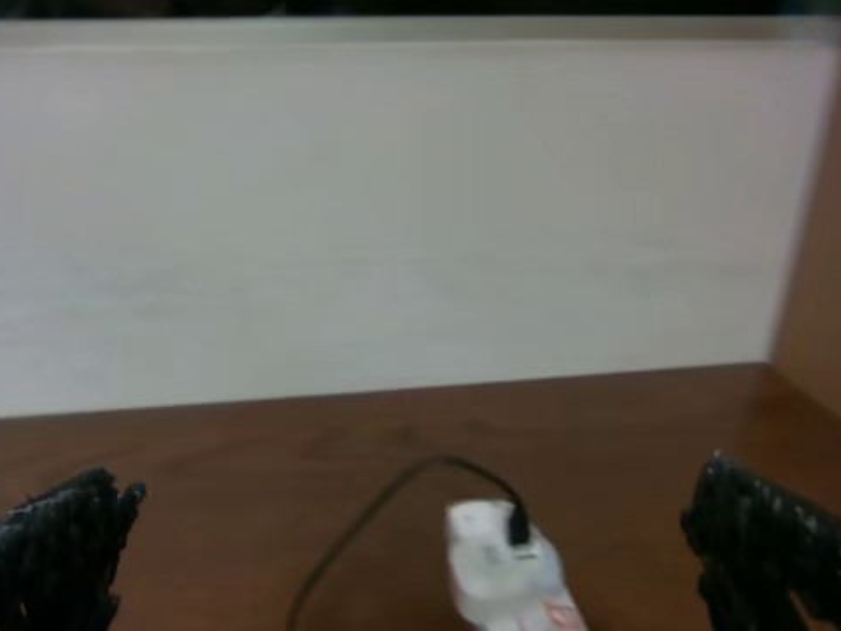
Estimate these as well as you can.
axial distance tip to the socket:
18.9 cm.
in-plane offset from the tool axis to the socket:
7.0 cm right, then 22.8 cm down.
